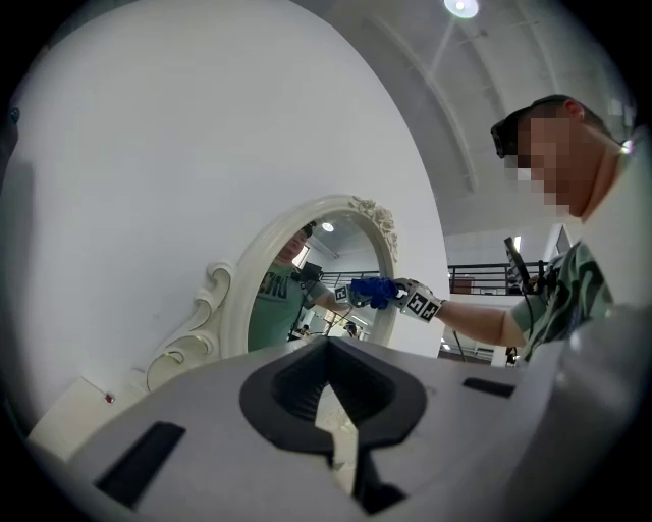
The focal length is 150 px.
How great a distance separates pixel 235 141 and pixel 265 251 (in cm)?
27.4

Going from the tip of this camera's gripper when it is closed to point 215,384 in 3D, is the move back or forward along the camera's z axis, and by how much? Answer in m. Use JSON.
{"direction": "back", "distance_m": 0.062}

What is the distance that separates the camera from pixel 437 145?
2.982 m

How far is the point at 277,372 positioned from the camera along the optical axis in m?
0.062

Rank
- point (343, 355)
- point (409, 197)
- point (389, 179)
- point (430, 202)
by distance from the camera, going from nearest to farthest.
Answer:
point (343, 355) < point (389, 179) < point (409, 197) < point (430, 202)

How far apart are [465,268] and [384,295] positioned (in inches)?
184.97

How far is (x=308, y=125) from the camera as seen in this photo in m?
0.391

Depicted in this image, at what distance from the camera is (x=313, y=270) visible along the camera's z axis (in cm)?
42.1

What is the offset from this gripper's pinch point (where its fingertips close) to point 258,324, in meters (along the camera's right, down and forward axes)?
(-0.156, 0.085, 0.193)

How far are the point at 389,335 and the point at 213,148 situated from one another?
2.506ft

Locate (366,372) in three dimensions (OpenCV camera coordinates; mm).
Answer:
(21, 59, 69)

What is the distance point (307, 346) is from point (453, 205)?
19.251 ft

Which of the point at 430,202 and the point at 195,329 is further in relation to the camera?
the point at 430,202

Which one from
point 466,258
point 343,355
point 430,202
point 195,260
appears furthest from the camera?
point 466,258

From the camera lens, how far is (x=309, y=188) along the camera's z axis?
38.8 cm

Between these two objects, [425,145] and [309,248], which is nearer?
[309,248]

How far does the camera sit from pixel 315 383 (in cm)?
8.7

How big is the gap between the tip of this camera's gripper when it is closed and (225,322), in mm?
229

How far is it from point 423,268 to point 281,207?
35.30 inches

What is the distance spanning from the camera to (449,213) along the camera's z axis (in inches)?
162.55

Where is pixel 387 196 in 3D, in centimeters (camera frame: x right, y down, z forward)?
(27.4, -29.2, 63.8)

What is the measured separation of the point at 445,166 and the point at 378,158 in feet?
15.563

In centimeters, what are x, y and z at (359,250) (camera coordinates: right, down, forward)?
(11.5, -3.8, 54.0)

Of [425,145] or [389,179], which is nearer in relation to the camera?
[389,179]

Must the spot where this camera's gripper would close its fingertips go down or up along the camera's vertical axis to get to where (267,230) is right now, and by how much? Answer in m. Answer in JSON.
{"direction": "up", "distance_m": 0.115}

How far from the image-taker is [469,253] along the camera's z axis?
4106 mm

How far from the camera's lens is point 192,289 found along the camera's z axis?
23.0 cm
